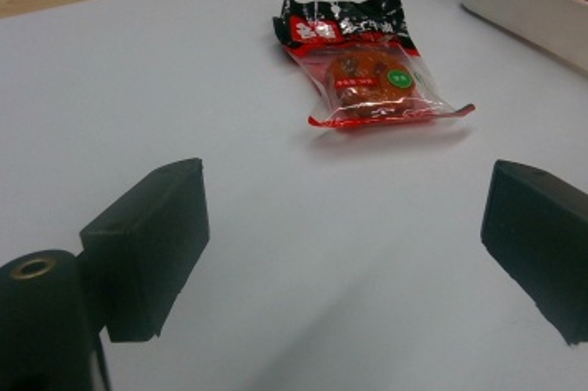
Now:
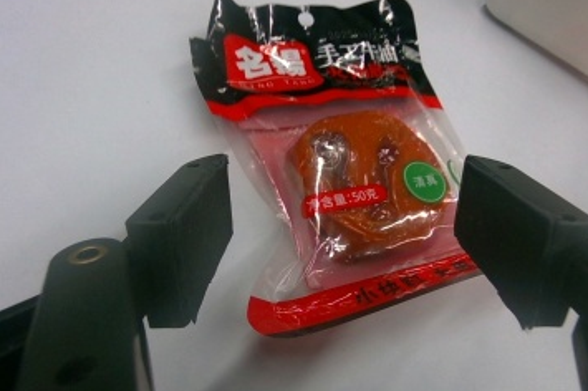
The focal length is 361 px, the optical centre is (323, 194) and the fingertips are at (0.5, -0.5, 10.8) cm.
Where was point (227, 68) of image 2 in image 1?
[291, 33]
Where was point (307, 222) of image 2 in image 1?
[335, 92]
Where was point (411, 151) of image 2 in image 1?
[393, 66]
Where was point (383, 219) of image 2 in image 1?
[375, 92]
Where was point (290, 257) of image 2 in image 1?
[327, 109]
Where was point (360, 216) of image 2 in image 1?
[363, 89]
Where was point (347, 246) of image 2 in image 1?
[355, 100]
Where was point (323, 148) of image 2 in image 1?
[345, 63]
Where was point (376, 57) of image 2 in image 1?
[379, 29]
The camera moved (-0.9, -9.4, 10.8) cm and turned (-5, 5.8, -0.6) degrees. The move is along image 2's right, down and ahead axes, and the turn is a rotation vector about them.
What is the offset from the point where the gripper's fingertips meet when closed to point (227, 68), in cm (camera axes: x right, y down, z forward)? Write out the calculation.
In image 1: (291, 33)
Lens distortion: small
Without the rotation = (291, 33) rotated by (5, -5.8, 0.6) degrees = (253, -10)
Shift in y = -10 - 68 = -78 px
Pixels from centre = -10 - 194 = -204 px
Depth = (focal length · move down - pixels from centre · move ahead) / shift = (361 · (-9.4) - (-204) · 10.8) / (-78) = (-3393.4 - (-2203.2)) / (-78) = -1190.2 / (-78) = 15.3 cm
Right of the camera = (x - centre x) · depth / focal length = (227 - 323) · 15.3 / 361 = -4.1 cm
Down from the camera = (y - centre y) · depth / focal length = (68 - 194) · 15.3 / 361 = -5.3 cm
From the fingertips = (right, down, depth) - fingertips = (-4.1, -5.3, 15.3) - (0.5, -0.5, 10.8) = (-4.6, -4.8, 4.5) cm
Between the fingers? no
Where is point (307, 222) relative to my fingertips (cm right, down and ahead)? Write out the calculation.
In image 1: (335, 92)
Lens distortion: small
Without the rotation = (335, 92) rotated by (5, -5.8, 0.6) degrees = (299, 57)
Shift in y = 57 - 222 = -165 px
Pixels from centre = 57 - 194 = -137 px
Depth = (focal length · move down - pixels from centre · move ahead) / shift = (361 · (-9.4) - (-137) · 10.8) / (-165) = (-3393.4 - (-1479.6)) / (-165) = -1913.8 / (-165) = 11.6 cm
Right of the camera = (x - centre x) · depth / focal length = (307 - 323) · 11.6 / 361 = -0.5 cm
Down from the camera = (y - centre y) · depth / focal length = (222 - 194) · 11.6 / 361 = 0.9 cm
From the fingertips = (right, down, depth) - fingertips = (-0.5, 0.9, 11.6) - (0.5, -0.5, 10.8) = (-1.0, 1.4, 0.8) cm
Between the fingers? maybe
